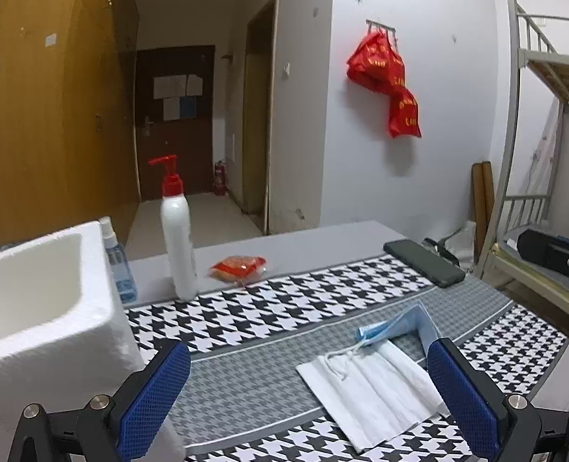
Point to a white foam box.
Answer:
(20,324)

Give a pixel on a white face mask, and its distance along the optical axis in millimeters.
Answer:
(371, 394), 240 millimeters

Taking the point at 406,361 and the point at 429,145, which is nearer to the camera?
the point at 406,361

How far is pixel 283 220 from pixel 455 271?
1.64 metres

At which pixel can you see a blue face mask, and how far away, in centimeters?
(404, 324), 30.5 centimeters

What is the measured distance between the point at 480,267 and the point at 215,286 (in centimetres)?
140.3

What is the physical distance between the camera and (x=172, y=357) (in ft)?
0.31

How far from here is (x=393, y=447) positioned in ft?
0.60

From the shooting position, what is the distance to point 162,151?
3.44 meters

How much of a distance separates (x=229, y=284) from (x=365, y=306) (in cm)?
20.7

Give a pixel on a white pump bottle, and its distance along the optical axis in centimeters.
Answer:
[177, 236], 35.4 centimeters

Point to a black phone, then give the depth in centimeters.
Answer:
[425,262], 47.7 centimeters

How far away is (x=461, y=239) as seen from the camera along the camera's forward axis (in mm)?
1836

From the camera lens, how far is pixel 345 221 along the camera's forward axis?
1596 mm

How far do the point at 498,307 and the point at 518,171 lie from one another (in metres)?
2.08

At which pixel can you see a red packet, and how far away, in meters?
(237,267), 0.438 meters

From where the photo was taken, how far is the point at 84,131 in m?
1.30

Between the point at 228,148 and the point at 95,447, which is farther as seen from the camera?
the point at 228,148

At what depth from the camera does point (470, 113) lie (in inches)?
65.84

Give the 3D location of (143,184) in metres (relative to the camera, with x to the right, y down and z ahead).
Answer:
(-1.883, -0.650, 3.485)

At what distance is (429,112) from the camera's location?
1.54 m

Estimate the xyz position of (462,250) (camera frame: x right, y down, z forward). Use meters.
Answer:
(1.304, 0.121, 1.820)

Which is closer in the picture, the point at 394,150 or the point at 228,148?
the point at 394,150
